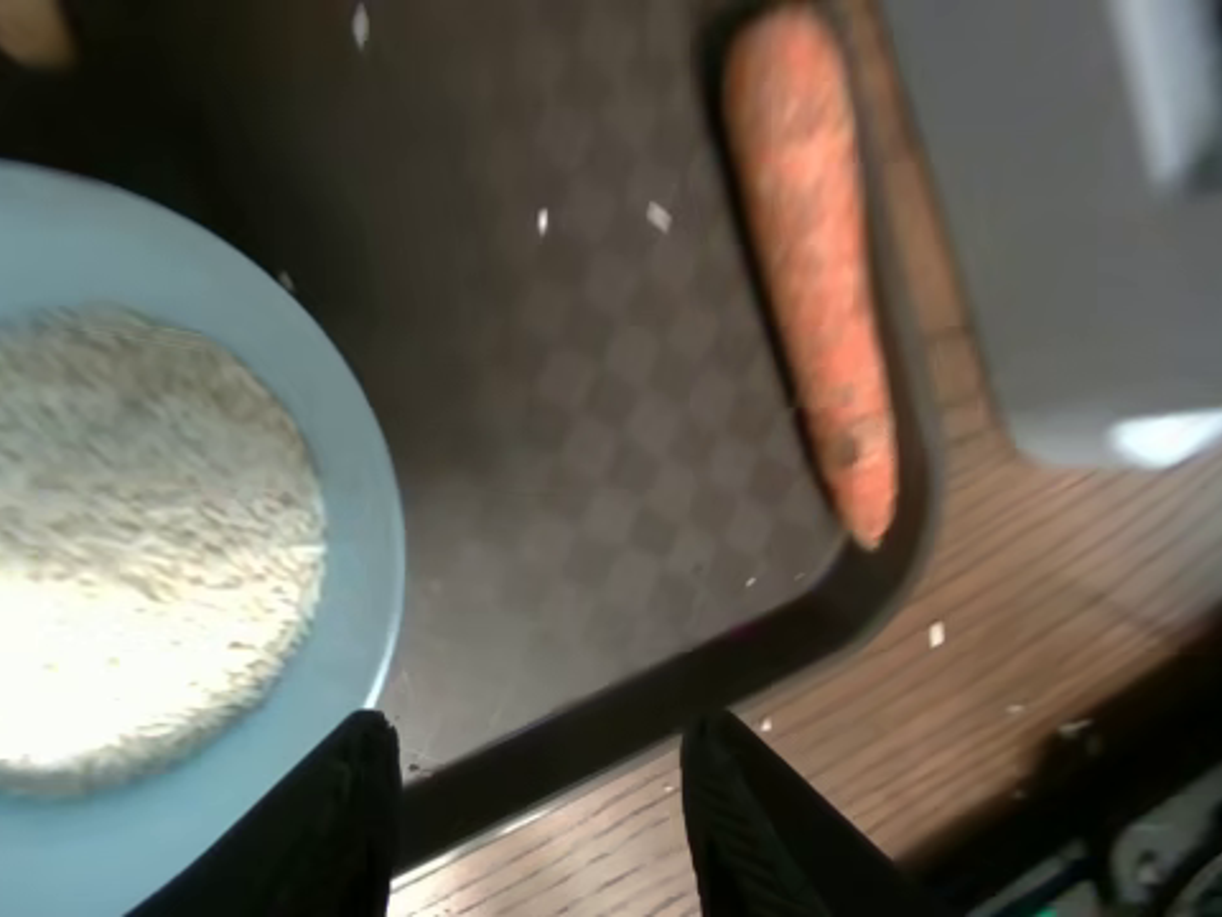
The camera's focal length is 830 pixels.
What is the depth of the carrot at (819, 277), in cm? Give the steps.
True size: about 2.3 cm
Endpoints: (767, 286), (868, 270)
Size in pixels = sqrt((868 - 767)^2 + (286 - 270)^2) = 102 px
Depth = focal length * true size / size in pixels = 830 * 2.3 / 102 = 18.7 cm
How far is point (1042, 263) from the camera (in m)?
0.21
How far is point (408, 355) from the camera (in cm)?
18.2
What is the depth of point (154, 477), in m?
0.17
